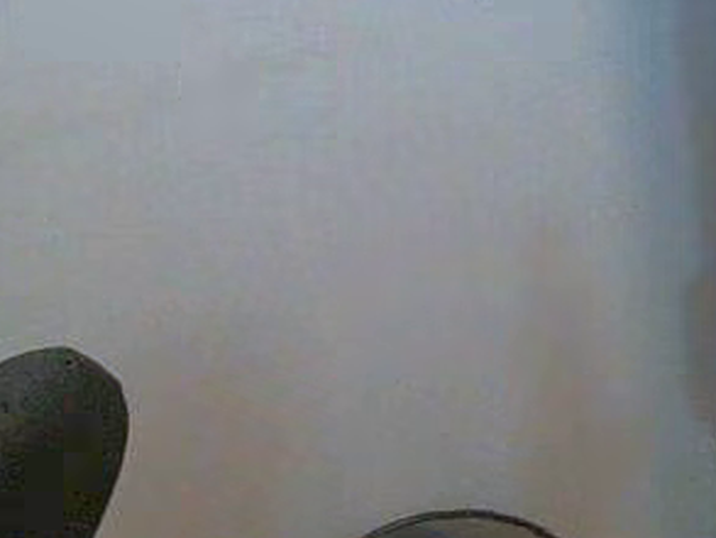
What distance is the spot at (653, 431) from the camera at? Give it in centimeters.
It's 91.4 cm away.
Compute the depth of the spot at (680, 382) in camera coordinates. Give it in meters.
Its depth is about 0.895 m.
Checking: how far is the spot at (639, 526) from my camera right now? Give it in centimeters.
Somewhere near 96.9 cm.
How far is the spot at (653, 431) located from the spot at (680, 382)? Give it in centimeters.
Around 5.4 cm.
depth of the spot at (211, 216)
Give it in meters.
About 0.742 m from the camera.
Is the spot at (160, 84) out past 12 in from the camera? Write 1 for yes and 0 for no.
1
